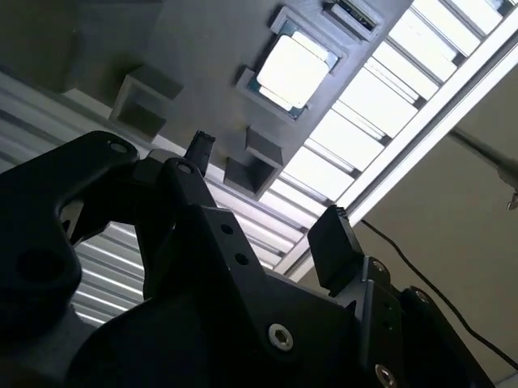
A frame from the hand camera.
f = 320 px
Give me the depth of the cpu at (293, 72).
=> 9.0 in
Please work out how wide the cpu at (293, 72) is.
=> 1.7 in
